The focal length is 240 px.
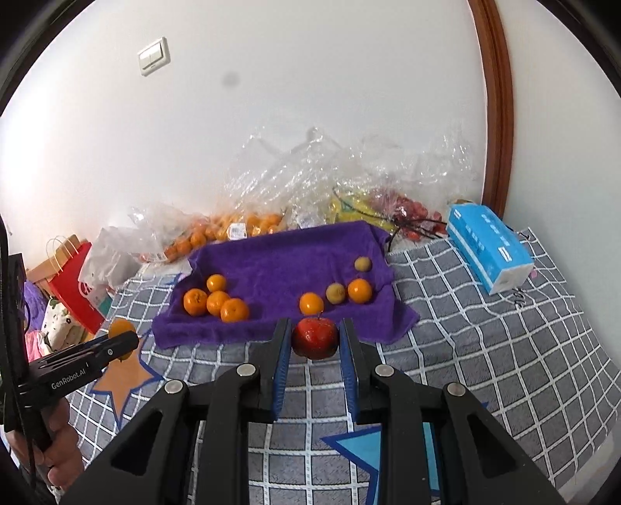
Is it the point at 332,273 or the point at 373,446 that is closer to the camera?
the point at 373,446

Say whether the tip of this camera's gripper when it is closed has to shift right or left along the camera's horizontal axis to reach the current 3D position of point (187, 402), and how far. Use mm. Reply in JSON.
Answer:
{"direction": "left", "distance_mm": 44}

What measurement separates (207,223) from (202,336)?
1.133 feet

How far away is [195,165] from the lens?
0.500 meters

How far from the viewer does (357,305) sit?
32.1 centimetres

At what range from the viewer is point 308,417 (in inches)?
8.57

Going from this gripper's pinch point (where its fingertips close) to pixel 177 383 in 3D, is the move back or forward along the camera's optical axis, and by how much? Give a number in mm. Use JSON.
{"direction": "back", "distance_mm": 65}

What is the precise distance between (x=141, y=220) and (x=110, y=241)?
0.082 meters

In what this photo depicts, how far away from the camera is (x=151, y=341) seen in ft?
1.028

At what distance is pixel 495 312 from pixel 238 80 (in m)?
0.625

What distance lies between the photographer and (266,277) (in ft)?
1.329

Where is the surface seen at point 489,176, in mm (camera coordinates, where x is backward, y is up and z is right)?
(-477, 232, 462)

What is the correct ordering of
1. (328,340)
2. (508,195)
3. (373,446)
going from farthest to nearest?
1. (508,195)
2. (373,446)
3. (328,340)

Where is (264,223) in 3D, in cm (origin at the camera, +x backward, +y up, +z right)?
(-49.5, 8.7, -10.8)

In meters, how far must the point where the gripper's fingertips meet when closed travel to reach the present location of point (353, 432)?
0.152

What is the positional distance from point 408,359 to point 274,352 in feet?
0.653

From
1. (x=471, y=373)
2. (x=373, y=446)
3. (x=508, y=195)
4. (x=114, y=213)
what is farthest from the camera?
(x=114, y=213)

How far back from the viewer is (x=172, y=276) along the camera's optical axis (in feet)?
1.466

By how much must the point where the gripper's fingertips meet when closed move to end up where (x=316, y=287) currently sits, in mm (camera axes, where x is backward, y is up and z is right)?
(-237, 1, 1)

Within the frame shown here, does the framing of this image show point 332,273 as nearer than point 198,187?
Yes

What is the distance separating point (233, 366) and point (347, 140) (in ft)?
1.579

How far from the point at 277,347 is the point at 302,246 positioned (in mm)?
359

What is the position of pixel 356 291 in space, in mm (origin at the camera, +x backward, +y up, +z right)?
(-314, -36, 55)

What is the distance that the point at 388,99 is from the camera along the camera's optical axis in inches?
16.08

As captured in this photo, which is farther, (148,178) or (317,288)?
(148,178)

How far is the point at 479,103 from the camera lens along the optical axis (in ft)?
1.240

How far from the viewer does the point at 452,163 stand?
415 mm
